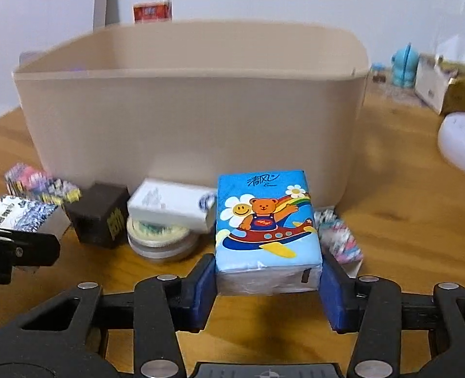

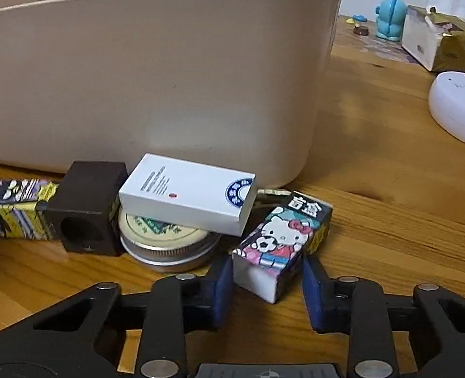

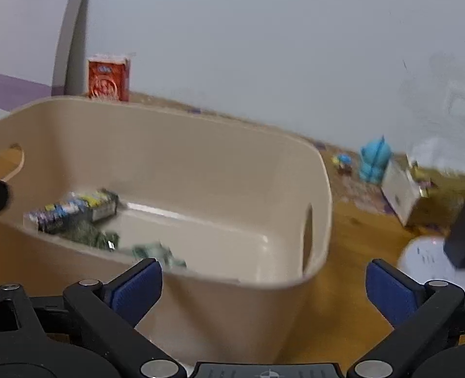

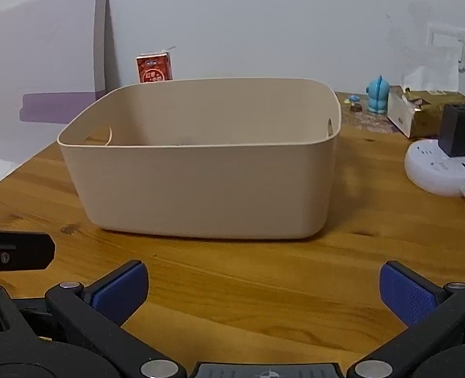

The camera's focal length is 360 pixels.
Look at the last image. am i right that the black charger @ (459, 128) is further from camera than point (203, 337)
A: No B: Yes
B
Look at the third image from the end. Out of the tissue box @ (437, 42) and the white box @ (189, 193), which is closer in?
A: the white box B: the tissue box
A
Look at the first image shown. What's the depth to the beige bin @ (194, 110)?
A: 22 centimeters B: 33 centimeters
A
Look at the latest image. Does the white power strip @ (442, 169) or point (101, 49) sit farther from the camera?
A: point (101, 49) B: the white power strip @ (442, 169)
A
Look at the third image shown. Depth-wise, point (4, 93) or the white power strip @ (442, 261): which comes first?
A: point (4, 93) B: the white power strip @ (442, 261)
B
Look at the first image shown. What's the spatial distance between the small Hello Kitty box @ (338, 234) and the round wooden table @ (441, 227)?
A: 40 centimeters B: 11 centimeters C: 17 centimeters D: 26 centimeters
B
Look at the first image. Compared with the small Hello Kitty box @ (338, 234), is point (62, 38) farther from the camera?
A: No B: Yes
B
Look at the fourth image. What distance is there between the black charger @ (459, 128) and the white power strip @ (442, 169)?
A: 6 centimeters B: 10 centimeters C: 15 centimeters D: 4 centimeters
A
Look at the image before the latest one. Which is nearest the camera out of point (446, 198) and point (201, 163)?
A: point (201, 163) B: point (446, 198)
A
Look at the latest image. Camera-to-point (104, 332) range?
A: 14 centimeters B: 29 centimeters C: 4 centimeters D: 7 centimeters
D
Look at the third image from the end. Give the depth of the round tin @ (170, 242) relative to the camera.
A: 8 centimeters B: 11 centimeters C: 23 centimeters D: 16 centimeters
D
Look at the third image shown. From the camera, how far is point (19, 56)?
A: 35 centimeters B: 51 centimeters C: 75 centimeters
C
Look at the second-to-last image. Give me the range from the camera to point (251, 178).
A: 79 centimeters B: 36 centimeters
B
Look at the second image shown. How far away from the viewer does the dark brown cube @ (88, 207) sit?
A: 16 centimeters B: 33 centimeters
A
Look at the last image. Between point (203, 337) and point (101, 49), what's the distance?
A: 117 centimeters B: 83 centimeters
B
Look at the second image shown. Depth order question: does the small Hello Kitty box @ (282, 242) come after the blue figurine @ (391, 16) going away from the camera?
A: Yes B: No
B
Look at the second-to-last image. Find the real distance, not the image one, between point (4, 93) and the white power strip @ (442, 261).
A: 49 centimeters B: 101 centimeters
B
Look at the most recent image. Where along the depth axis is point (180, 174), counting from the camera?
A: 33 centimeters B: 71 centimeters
A
